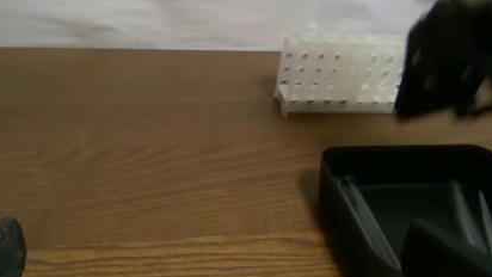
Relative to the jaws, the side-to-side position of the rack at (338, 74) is 5.8 inches right.
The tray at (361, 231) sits 8.8 inches from the gripper's fingertips.
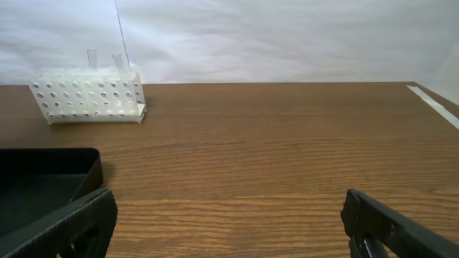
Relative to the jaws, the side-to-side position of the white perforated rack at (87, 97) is 10.9 inches left.
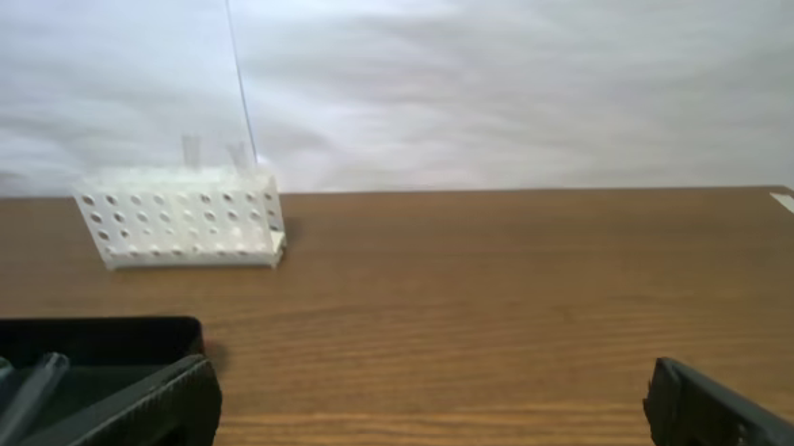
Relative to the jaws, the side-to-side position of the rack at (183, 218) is 10.5 inches left.
